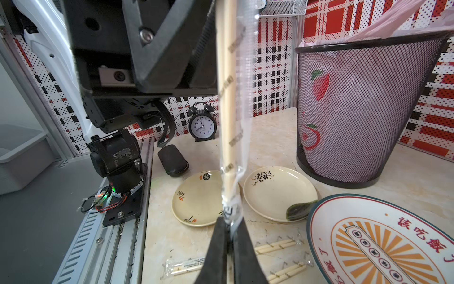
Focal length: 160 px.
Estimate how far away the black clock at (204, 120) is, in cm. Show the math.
Physical size ≈ 9.5 cm
Endpoints: (189, 123), (214, 119)
Apparent size = sqrt((214 - 189)^2 + (123 - 119)^2) = 25 px
Depth = focal length * physical size / apparent size = 160 * 9.5 / 25 = 60.8 cm
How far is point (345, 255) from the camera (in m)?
0.242
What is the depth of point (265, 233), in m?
0.287
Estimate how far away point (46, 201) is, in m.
0.407
